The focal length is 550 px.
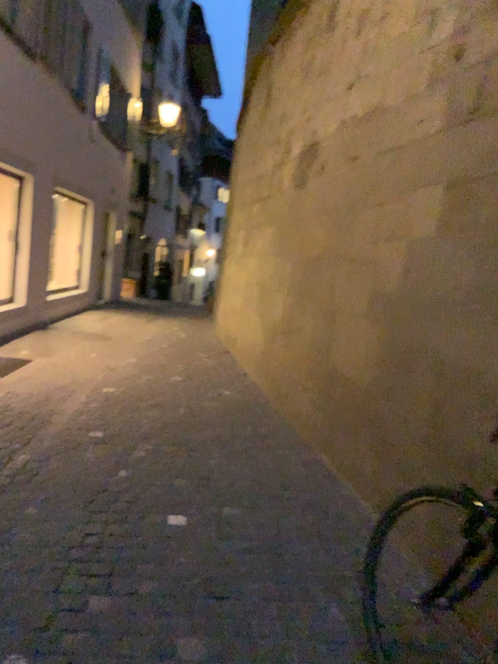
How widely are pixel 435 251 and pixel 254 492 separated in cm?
165

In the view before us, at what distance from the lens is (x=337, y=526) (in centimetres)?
284

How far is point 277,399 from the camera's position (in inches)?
186

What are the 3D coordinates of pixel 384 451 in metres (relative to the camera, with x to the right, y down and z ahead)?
(0.71, 0.66, 2.89)

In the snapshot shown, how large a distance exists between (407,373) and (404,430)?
28cm

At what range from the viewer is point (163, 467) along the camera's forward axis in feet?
11.3

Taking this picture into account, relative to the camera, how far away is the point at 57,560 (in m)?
2.35

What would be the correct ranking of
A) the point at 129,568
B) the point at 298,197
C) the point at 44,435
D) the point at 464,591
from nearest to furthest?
the point at 464,591, the point at 129,568, the point at 44,435, the point at 298,197

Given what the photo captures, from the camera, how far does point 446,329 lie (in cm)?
248

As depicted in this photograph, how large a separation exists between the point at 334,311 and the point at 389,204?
0.85 meters

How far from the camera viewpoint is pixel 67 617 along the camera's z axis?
2.01 meters

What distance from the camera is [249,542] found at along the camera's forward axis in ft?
8.59

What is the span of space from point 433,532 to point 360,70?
3.27 metres

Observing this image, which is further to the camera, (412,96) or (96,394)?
(96,394)

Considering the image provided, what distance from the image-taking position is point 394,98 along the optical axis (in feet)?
10.8

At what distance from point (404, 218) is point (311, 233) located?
1.46 metres

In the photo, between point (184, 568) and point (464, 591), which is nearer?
point (464, 591)

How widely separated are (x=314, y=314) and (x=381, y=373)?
3.83 feet

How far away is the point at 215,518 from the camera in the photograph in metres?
2.82

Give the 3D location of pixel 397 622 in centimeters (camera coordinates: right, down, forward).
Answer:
(56, 111, 207)

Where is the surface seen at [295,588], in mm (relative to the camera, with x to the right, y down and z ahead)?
(196, 1086, 2279)

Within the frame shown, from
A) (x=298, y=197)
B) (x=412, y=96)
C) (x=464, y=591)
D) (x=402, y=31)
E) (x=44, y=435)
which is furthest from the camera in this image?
(x=298, y=197)
